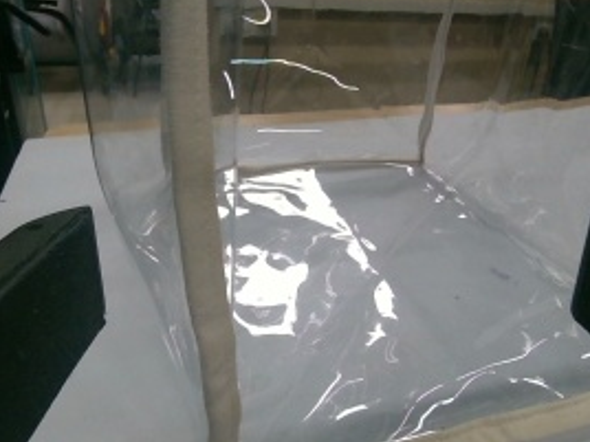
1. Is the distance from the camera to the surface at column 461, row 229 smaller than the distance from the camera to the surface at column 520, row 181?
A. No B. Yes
B.
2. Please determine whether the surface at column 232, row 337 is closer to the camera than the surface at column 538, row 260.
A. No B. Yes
B.
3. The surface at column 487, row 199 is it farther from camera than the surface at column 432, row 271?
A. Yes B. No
A.
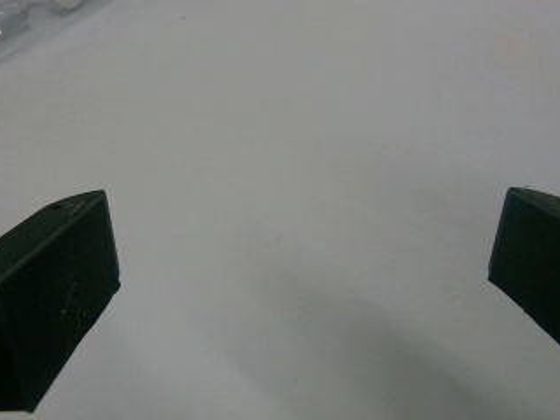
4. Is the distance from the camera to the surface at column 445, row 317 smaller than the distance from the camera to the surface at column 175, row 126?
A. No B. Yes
B.
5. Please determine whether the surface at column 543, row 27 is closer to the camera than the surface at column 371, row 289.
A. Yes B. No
B.
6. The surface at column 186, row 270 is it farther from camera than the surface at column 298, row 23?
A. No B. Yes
A.
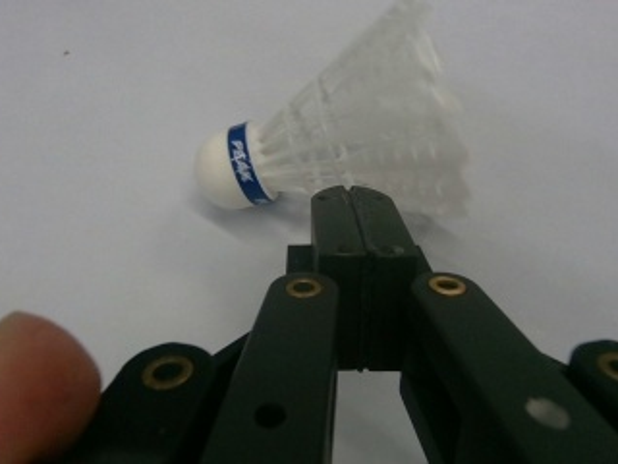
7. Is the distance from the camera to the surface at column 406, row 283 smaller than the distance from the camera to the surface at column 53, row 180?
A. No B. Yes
B.
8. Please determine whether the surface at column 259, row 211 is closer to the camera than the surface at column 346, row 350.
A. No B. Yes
A.
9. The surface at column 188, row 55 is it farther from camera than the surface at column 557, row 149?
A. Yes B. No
A.
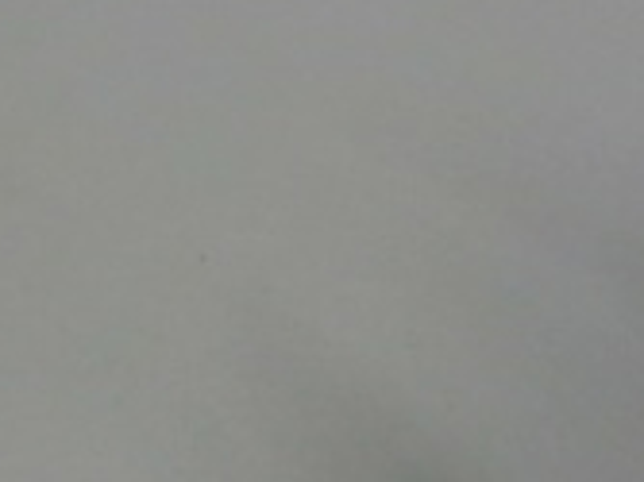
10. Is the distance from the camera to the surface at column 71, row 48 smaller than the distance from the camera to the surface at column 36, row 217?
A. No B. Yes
A.
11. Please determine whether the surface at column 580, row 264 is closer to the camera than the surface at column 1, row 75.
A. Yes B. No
A.
